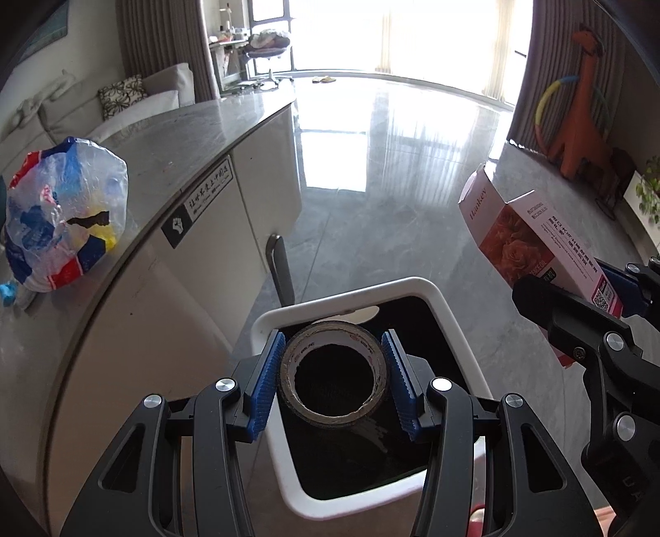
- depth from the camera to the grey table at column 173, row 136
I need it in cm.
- 28.7 cm
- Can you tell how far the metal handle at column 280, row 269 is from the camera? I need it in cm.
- 46.5 cm
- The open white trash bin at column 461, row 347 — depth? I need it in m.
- 0.221 m
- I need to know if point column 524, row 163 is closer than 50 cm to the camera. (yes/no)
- no
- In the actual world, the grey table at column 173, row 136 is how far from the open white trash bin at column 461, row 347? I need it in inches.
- 18.4 in
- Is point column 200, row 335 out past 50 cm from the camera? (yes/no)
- no
